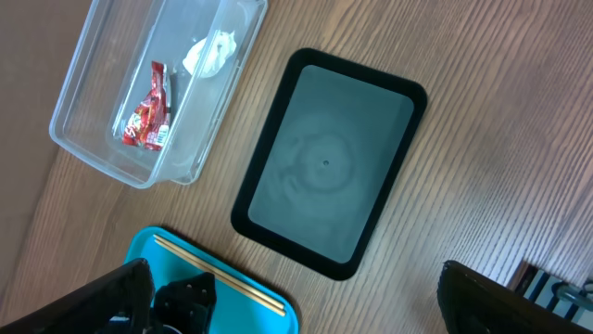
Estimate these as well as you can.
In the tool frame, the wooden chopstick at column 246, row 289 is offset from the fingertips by 7.4 cm to the left, 28.8 cm down and 26.4 cm forward.
